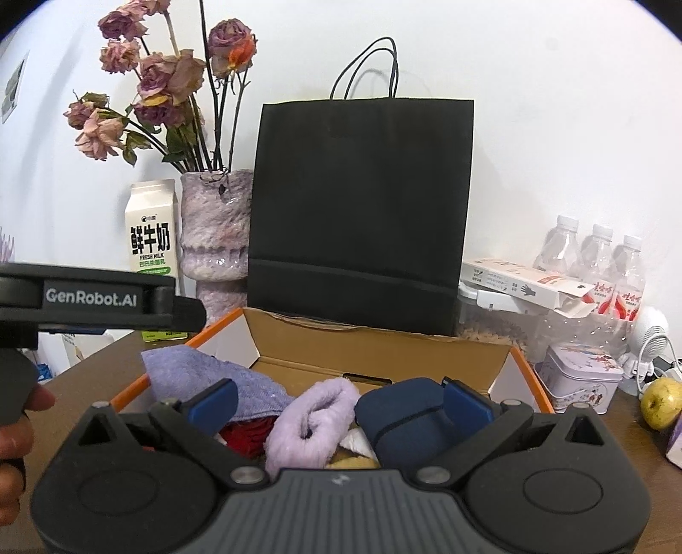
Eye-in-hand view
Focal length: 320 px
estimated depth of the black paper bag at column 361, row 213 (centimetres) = 33
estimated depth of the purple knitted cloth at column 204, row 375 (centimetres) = 24
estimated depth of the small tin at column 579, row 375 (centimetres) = 28
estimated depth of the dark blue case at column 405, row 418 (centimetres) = 18
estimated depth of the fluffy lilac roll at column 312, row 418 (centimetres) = 21
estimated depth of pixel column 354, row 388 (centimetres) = 26
